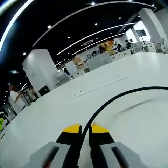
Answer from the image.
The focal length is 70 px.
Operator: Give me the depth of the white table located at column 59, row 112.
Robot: 27.0 centimetres
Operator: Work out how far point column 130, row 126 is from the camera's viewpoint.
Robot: 9.0 centimetres
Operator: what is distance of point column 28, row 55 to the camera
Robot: 231.1 centimetres
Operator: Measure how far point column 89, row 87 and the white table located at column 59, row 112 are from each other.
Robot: 19.0 centimetres
